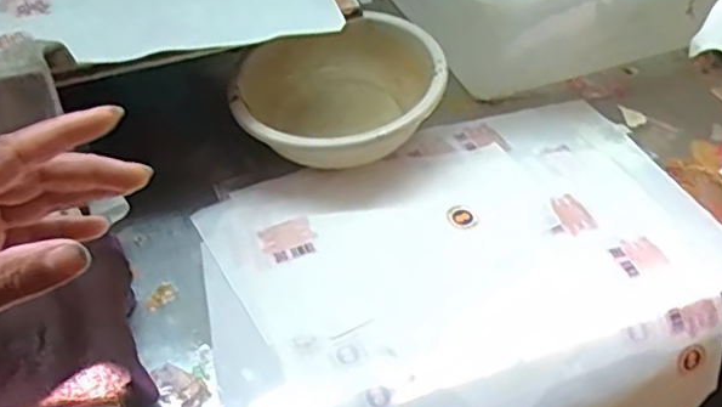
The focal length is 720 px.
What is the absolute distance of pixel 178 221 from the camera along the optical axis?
0.613m

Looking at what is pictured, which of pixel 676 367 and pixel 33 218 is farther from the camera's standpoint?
pixel 676 367

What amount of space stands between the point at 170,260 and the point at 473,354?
25.5 centimetres

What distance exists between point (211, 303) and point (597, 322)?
0.969 feet

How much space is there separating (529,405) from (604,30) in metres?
0.389

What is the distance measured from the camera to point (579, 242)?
1.973ft

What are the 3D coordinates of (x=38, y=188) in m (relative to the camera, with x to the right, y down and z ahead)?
(-0.145, -0.007, 0.317)

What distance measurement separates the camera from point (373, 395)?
49.4cm

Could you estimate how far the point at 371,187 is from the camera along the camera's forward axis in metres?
0.642

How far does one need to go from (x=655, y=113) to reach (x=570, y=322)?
0.970 ft

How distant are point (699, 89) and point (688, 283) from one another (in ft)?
0.945

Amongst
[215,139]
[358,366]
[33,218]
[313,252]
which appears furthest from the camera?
[215,139]

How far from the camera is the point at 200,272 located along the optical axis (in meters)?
0.574

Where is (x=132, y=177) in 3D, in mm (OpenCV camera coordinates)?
(-107, -12, 331)

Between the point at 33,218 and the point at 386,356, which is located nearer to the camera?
the point at 33,218

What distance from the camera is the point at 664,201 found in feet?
2.094

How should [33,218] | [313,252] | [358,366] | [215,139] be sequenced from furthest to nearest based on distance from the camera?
[215,139] > [313,252] > [358,366] > [33,218]

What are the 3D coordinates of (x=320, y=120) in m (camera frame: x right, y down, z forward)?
(-0.040, -0.081, 0.711)

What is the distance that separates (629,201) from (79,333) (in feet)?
1.516

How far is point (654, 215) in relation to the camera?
621mm

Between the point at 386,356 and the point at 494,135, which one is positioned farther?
the point at 494,135

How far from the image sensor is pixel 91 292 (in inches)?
18.86

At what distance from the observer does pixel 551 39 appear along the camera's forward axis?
2.268 feet
